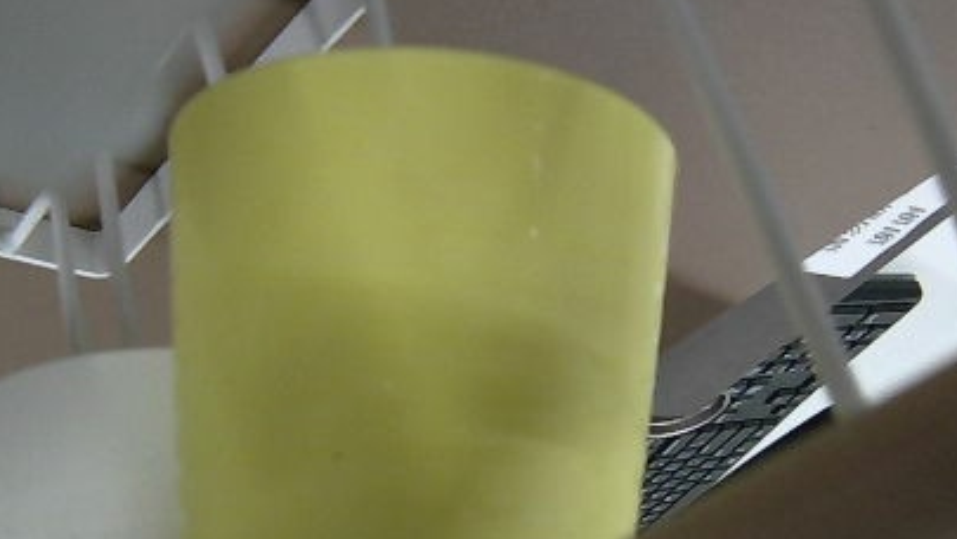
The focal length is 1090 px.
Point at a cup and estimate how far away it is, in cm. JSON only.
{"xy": [421, 232], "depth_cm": 13.2}
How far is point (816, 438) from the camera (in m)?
0.07
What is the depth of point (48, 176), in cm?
25.6
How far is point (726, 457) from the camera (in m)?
0.84
